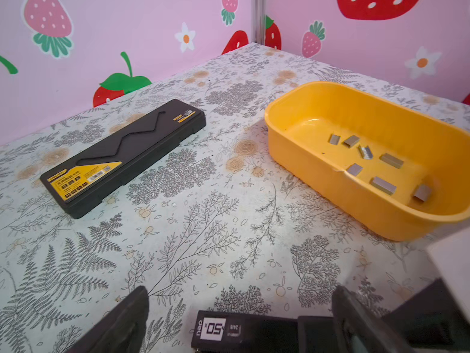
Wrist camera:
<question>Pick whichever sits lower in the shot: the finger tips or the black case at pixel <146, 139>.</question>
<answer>The finger tips.</answer>
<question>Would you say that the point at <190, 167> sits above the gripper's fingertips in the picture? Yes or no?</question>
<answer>Yes.</answer>
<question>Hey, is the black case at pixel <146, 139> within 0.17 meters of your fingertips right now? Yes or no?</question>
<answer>No.</answer>
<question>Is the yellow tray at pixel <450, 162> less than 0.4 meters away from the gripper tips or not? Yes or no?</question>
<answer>Yes.</answer>
